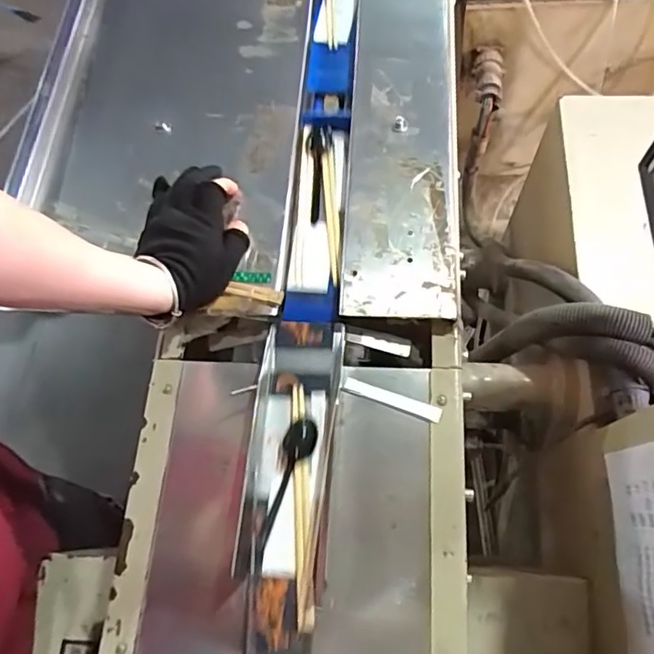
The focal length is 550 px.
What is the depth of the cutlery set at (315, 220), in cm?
58.0
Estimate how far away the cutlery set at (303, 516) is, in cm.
46.7
